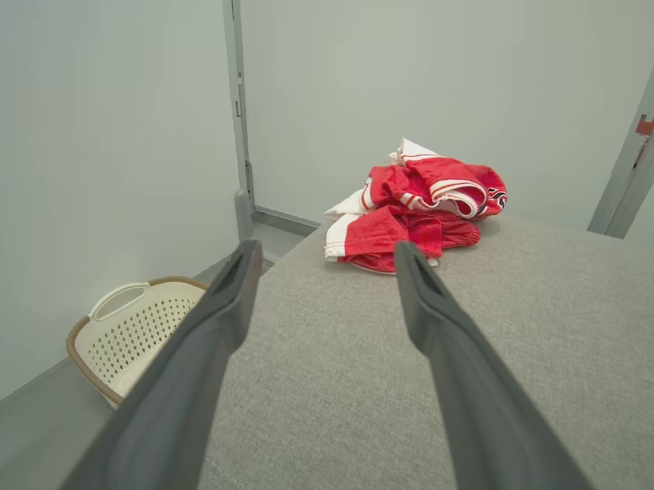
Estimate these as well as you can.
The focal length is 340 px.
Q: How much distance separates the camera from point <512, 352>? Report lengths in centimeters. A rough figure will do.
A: About 27 centimeters
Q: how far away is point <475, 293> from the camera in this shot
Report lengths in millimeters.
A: About 330 millimeters
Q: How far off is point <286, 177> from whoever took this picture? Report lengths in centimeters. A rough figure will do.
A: About 106 centimeters
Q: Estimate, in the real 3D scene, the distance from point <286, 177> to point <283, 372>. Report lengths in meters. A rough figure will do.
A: About 0.86 meters
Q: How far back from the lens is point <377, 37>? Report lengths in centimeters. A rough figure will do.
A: About 76 centimeters
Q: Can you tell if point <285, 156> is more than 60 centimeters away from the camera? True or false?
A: True
